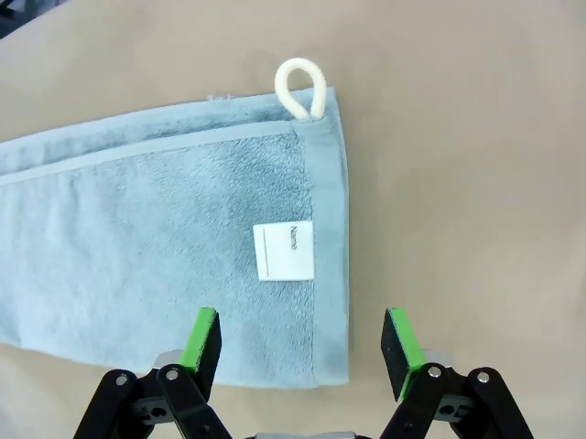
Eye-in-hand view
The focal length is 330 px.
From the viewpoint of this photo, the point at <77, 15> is 165 millimeters away.
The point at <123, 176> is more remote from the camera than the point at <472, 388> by 105 millimeters.
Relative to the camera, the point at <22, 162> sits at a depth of 194 millimeters.
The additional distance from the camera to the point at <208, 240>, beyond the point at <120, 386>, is 105 millimeters.
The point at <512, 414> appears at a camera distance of 68 millimeters.
